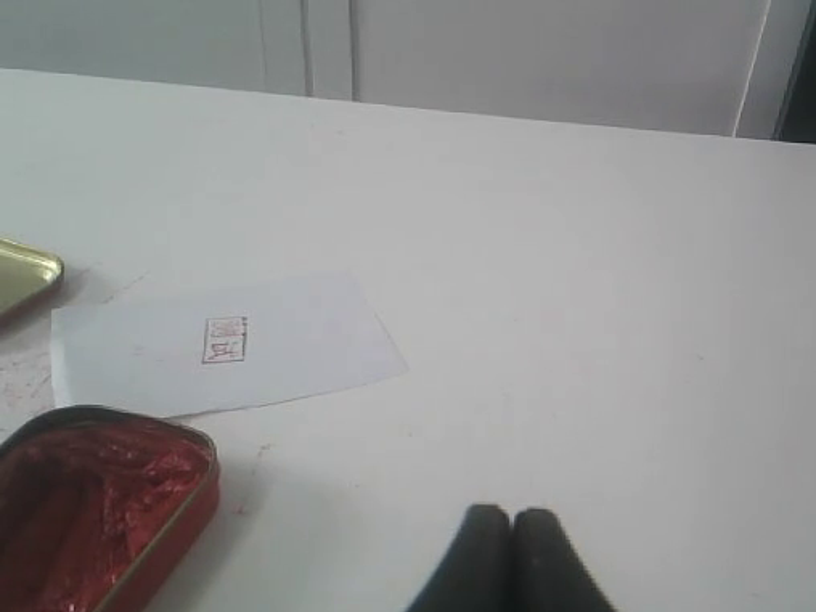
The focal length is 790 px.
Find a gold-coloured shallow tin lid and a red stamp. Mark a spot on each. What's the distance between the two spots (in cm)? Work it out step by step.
Gold-coloured shallow tin lid: at (29, 272), depth ≈ 43.9 cm
Red stamp: at (227, 333), depth ≈ 41.3 cm
Gap in the image plane ≈ 12.2 cm
Depth gap = 43.9 − 41.3 = 2.6 cm
Distance = √(gap in the image plane² + depth gap²) = √(12.2² + 2.6²) = 12.5 cm
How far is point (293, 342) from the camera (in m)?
0.41
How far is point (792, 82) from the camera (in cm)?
99.7
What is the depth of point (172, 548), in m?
0.29
